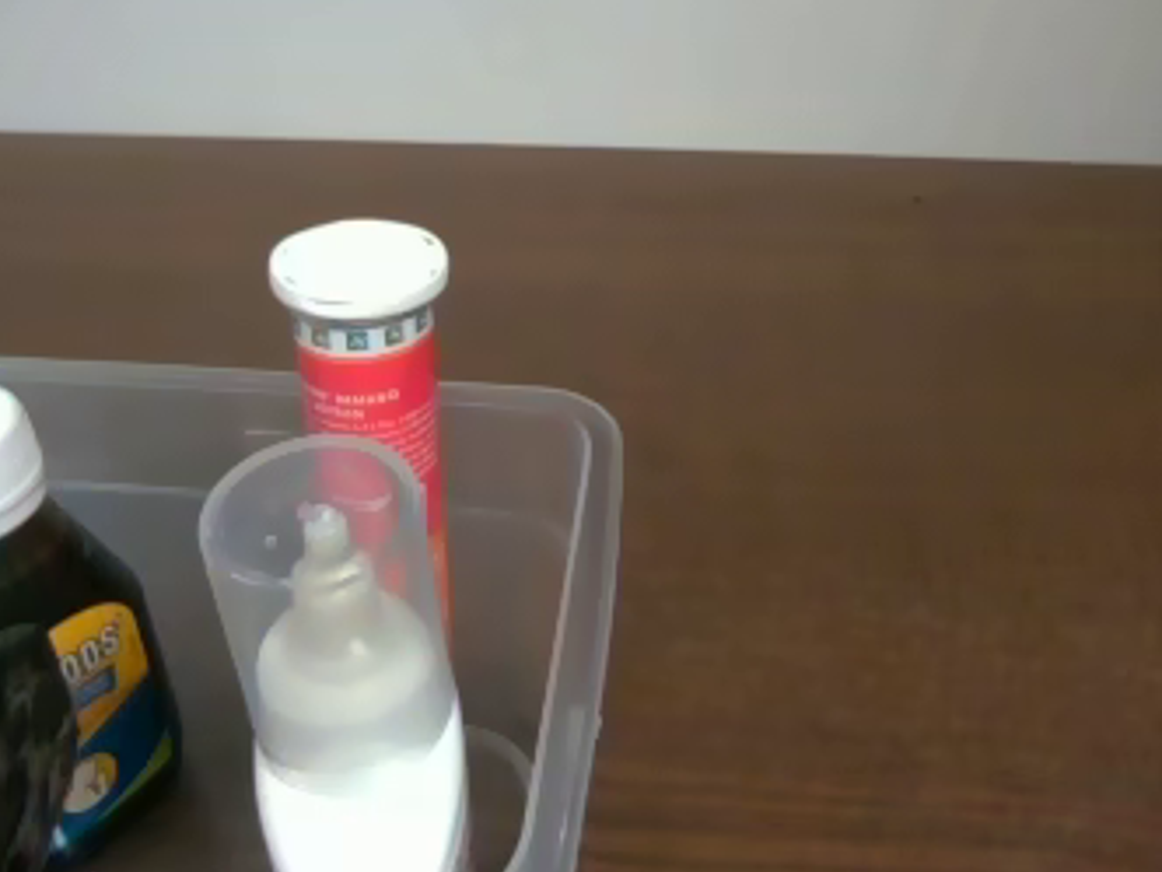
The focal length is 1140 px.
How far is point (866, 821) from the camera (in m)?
0.272
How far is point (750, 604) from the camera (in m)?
0.333
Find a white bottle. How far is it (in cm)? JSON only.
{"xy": [362, 751], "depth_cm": 16.1}
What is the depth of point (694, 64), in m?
0.600
